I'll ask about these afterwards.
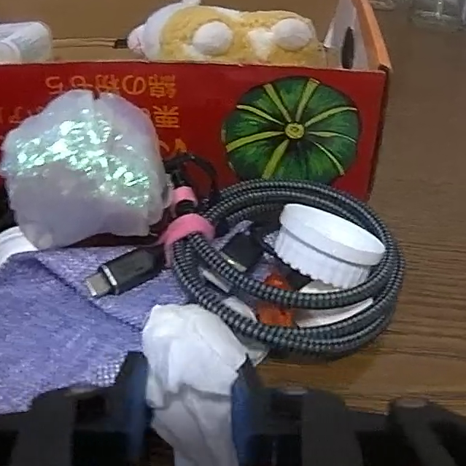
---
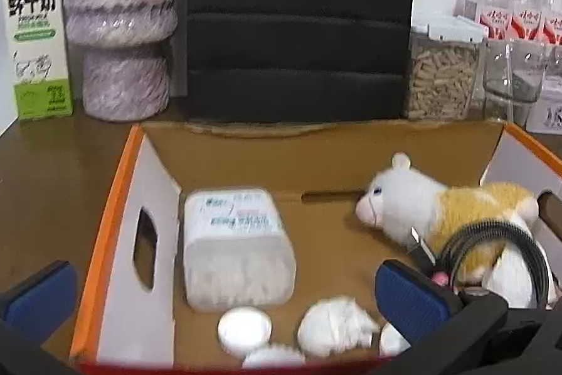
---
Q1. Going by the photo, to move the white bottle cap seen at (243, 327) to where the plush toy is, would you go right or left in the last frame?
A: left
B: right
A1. B

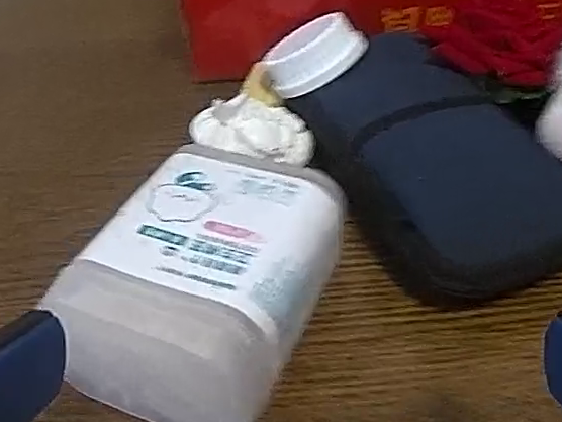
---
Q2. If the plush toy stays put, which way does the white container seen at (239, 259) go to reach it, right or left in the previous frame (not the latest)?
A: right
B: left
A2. A

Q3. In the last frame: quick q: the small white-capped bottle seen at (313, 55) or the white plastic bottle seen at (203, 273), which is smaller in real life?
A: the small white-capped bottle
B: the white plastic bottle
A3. A

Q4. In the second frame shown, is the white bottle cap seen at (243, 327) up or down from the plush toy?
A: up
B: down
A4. B

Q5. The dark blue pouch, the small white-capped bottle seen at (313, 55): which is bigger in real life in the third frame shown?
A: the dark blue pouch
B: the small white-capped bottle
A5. A

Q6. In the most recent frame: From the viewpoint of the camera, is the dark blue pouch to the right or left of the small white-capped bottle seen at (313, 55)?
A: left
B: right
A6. B

